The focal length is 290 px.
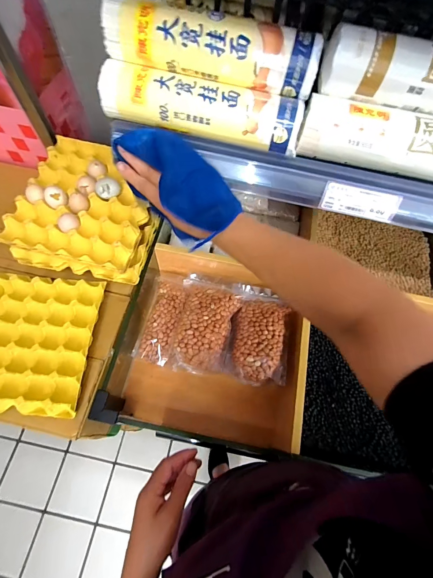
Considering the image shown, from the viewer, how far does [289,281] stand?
0.299m

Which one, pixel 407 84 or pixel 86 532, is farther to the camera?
pixel 86 532

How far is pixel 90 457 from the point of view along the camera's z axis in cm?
121.6

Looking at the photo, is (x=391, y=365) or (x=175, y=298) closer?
(x=391, y=365)

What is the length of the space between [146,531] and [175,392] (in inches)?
11.74

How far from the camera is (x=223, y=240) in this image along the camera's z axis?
35.1 cm

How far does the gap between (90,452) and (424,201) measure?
4.636 ft

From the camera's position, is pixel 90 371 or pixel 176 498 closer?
pixel 176 498

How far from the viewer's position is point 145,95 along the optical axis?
34.3 cm

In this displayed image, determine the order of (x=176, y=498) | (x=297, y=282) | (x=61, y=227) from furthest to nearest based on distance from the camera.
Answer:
1. (x=61, y=227)
2. (x=176, y=498)
3. (x=297, y=282)

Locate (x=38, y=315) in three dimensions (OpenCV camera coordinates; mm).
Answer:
(-393, 60, 640)

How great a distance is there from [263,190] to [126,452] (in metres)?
1.254

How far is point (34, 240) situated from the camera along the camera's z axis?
1.978 ft

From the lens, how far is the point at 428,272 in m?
0.744

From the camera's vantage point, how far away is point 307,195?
39.4 cm

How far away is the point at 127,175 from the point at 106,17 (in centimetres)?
16.3

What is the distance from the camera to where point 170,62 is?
0.339 metres

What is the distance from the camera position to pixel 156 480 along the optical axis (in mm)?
352

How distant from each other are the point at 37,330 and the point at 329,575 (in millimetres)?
638

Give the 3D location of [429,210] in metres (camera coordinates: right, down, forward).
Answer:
(0.282, -0.104, 0.382)

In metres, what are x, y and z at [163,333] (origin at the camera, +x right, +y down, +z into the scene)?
(-0.107, 0.092, 0.591)

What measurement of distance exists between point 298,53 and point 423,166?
0.193 metres

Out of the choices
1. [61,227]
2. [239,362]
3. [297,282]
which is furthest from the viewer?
[61,227]
